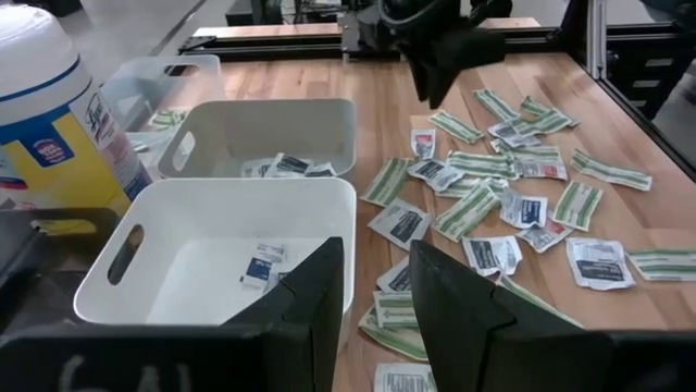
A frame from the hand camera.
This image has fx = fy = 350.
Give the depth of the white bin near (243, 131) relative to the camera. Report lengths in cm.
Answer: 44.5 cm
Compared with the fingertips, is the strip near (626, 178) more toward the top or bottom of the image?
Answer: top
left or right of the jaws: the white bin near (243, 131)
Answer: left
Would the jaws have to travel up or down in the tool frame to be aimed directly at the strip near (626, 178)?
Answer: down
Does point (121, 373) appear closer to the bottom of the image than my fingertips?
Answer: yes
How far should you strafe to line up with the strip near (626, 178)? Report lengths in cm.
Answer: right by 31.5 cm
